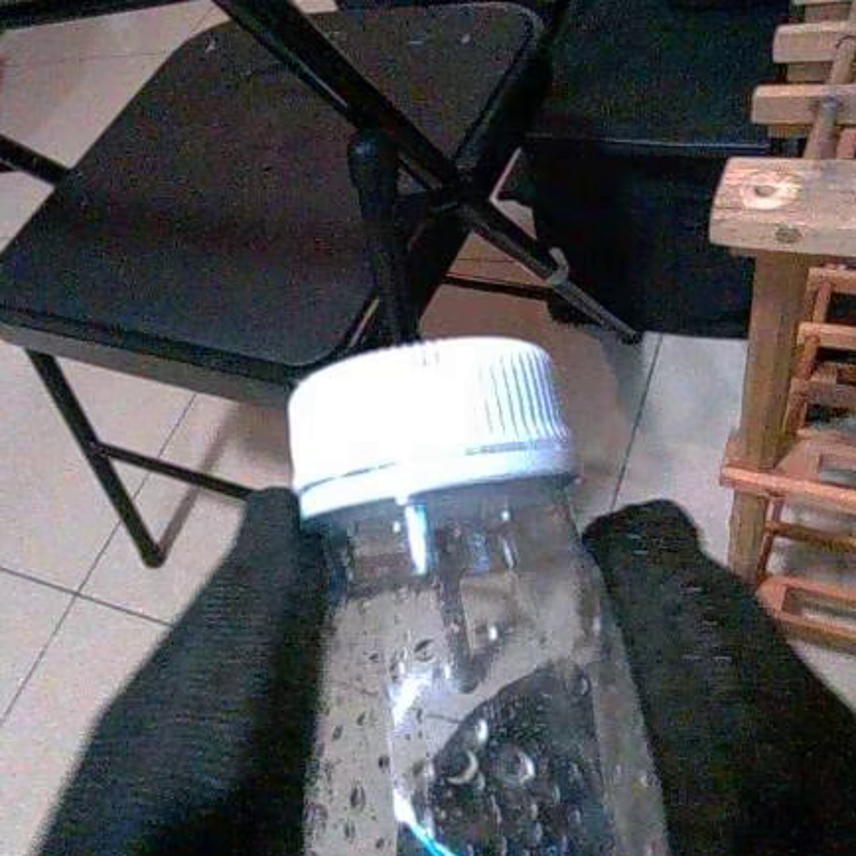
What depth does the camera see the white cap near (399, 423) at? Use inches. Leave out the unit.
3.0
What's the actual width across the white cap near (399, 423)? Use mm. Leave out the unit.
14
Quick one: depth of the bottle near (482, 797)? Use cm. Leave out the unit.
7.6
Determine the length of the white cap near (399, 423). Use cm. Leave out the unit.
2.8
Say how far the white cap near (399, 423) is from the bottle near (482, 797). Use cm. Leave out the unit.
3.7
